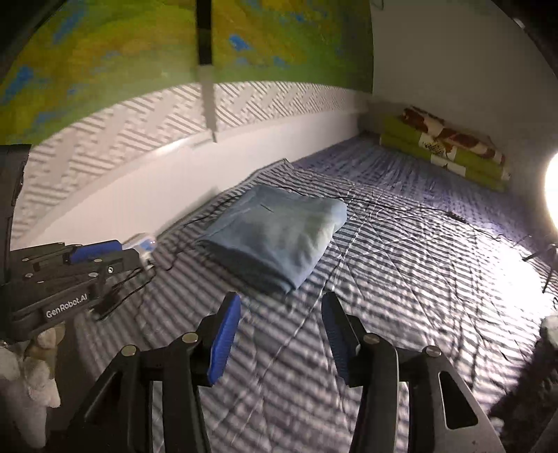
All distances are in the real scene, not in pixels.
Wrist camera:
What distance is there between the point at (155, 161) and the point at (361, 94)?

138.1 centimetres

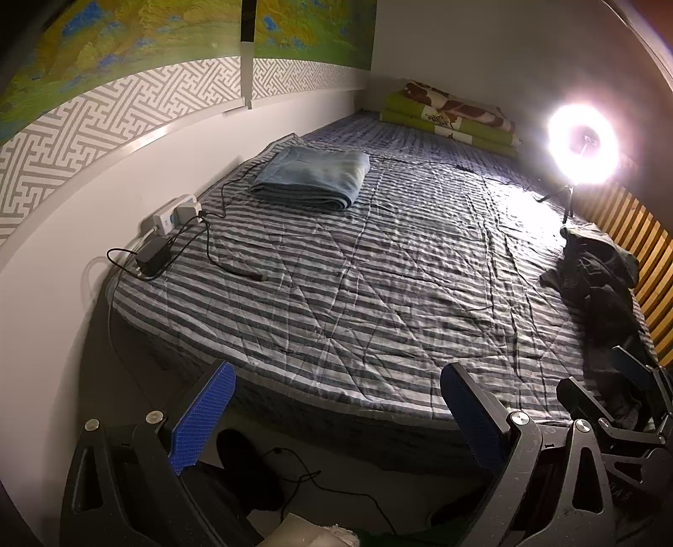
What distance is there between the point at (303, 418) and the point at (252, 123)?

81.9 centimetres

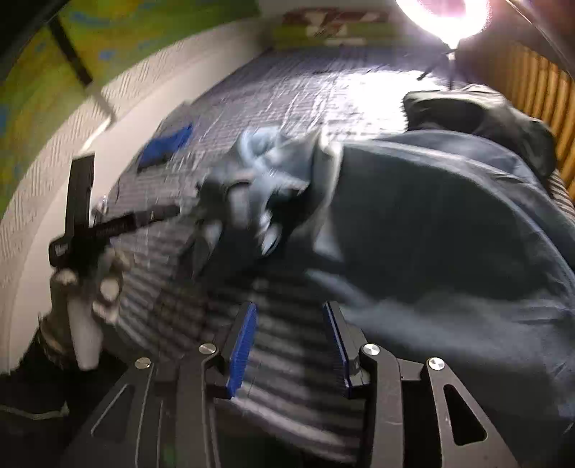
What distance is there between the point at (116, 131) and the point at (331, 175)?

95.6 centimetres

